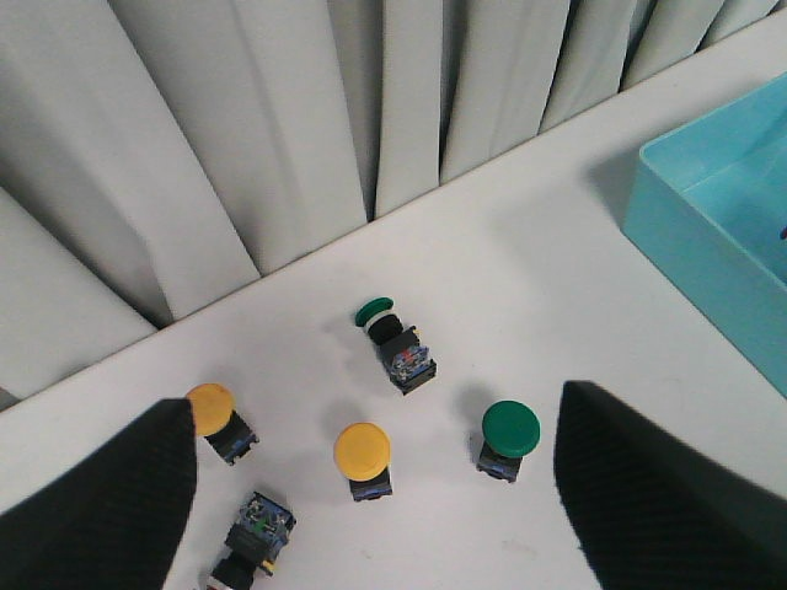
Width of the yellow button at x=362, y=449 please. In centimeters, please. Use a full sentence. Width-wise, the yellow button at x=362, y=449 comes in at 3.7 cm.
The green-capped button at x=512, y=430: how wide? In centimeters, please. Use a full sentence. The green-capped button at x=512, y=430 is roughly 3.8 cm across.
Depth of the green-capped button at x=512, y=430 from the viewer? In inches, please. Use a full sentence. From where the picture was taken, the green-capped button at x=512, y=430 is about 16.1 in away.
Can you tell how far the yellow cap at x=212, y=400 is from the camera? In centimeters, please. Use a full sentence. Along the camera's viewing axis, the yellow cap at x=212, y=400 is 43.1 cm out.
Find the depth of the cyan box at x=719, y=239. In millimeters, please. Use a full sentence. The cyan box at x=719, y=239 is at a depth of 448 mm.
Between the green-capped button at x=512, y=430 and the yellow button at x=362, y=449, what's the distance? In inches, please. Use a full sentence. Measured in 3D, the distance from the green-capped button at x=512, y=430 to the yellow button at x=362, y=449 is 4.0 in.
